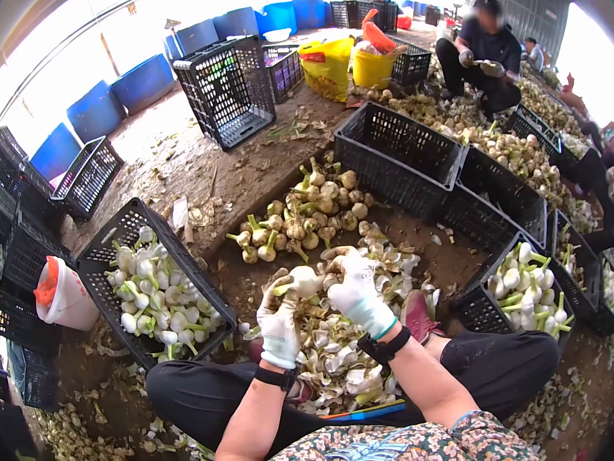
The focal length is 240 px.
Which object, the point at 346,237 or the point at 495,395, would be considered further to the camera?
the point at 346,237

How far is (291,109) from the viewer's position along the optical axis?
107.0 centimetres

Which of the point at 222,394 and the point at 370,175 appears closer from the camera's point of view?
the point at 222,394

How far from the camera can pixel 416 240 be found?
31.88 inches

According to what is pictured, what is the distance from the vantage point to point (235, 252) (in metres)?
0.838

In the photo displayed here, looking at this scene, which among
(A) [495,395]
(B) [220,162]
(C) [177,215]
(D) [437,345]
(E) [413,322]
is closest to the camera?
(A) [495,395]

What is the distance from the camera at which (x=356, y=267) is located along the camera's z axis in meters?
0.363

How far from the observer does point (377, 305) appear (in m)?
0.340

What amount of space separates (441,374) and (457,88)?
1922 millimetres

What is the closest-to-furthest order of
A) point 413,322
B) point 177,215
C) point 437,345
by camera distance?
point 437,345, point 413,322, point 177,215

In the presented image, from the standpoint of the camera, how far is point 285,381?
320 mm

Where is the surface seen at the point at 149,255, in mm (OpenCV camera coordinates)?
(-436, 65, 549)

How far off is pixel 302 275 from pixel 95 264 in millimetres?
683

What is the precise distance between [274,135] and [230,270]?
0.591 metres

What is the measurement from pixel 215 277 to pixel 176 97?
1.550m

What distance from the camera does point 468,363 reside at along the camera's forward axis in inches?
14.19

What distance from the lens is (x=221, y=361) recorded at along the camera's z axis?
0.660m

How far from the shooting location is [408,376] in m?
0.293

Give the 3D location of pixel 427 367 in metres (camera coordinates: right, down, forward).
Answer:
(0.184, 0.207, 0.282)

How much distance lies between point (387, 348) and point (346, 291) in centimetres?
11.4

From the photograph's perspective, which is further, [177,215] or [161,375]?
[177,215]

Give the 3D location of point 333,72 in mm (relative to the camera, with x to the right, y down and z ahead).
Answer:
(130, -780, 969)

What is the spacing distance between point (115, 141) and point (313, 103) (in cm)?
145.5
